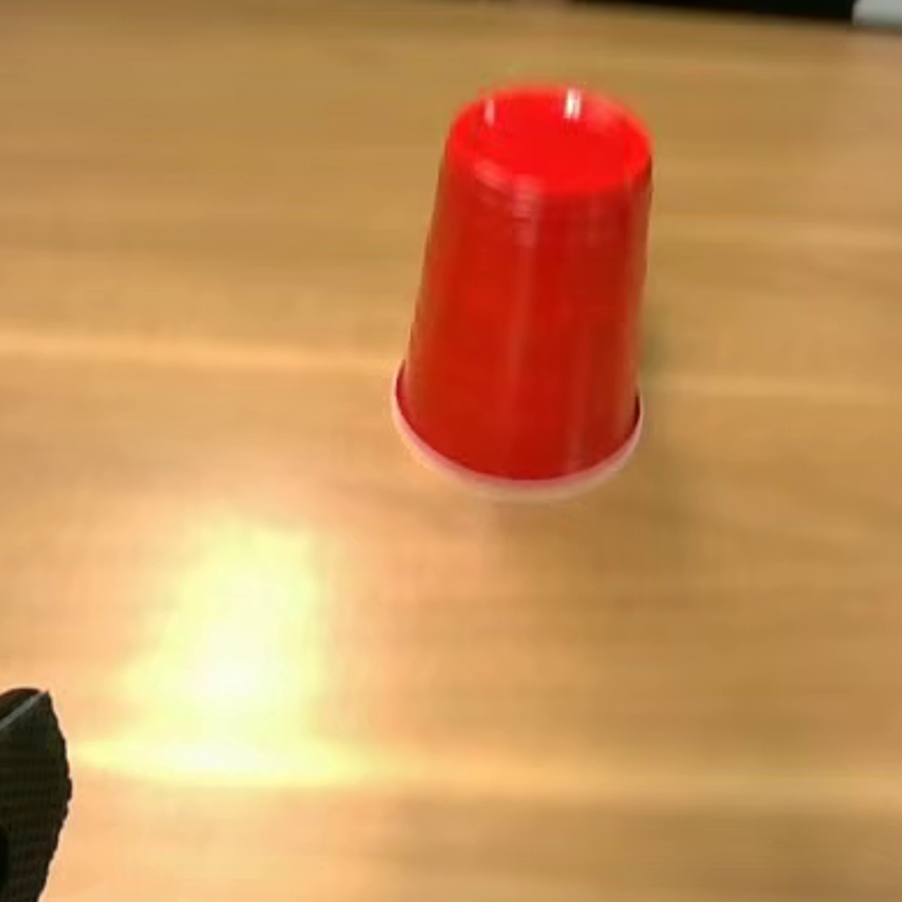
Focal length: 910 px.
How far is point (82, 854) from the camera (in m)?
0.235
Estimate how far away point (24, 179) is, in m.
0.433
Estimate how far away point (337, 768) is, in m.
0.254
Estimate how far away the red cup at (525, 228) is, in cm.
30.3
